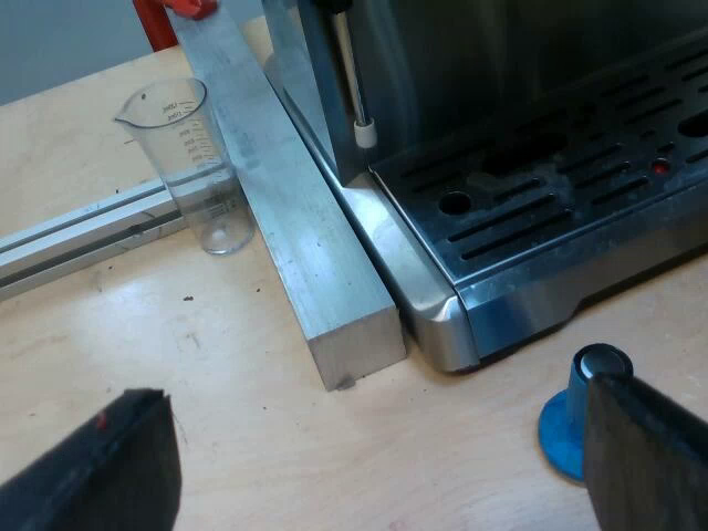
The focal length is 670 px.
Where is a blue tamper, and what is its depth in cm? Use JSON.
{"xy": [559, 433], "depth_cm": 32.8}
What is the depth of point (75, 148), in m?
0.59
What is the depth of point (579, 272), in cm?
35.5
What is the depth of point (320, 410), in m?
0.38
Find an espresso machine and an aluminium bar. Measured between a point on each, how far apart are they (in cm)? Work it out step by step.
Espresso machine: at (531, 221), depth ≈ 36.7 cm
Aluminium bar: at (300, 232), depth ≈ 40.0 cm
Gap in the image plane ≈ 12.9 cm
Depth gap = 40.0 - 36.7 = 3.3 cm
Distance = √(gap in the image plane² + depth gap²) = √(12.9² + 3.3²) = 13.3 cm
